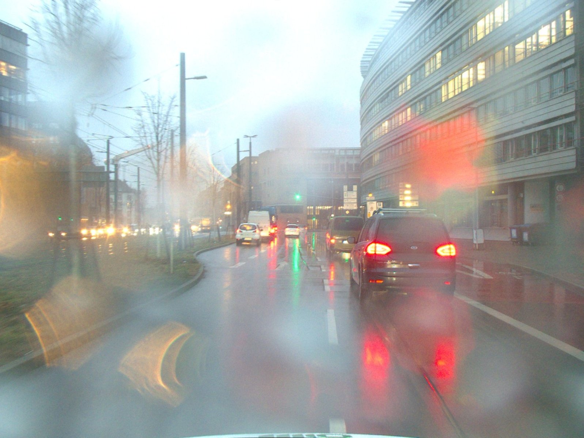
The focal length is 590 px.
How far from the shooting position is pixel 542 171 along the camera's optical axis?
127ft

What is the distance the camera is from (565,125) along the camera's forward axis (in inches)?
1455

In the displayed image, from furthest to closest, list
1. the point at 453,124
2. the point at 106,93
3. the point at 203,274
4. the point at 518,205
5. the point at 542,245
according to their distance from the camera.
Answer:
the point at 453,124 → the point at 518,205 → the point at 542,245 → the point at 203,274 → the point at 106,93

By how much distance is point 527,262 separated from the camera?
23.8 metres

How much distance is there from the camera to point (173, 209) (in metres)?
15.4

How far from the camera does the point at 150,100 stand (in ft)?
68.7

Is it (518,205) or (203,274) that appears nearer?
(203,274)

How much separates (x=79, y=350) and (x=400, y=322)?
19.5 feet

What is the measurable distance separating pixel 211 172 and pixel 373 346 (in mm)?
35036

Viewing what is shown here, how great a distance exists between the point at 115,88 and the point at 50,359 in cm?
615

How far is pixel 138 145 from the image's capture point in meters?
20.9

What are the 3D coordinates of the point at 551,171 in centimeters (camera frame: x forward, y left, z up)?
(3828, -1663, 293)

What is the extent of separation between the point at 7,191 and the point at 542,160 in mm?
65839

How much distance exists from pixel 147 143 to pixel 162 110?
4.42 feet

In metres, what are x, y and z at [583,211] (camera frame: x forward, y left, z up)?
(37.62, -18.33, 0.45)

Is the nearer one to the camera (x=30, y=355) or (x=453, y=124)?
(x=30, y=355)

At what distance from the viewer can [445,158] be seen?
55655mm

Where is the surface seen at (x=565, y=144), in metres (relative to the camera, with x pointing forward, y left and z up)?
(36.92, -16.93, 4.38)

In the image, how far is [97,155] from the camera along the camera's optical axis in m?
10.2

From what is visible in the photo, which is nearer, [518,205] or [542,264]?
[542,264]

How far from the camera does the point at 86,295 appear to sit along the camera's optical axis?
10.1 meters

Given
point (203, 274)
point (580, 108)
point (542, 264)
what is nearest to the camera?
point (203, 274)

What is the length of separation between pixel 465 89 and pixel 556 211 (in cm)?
1965
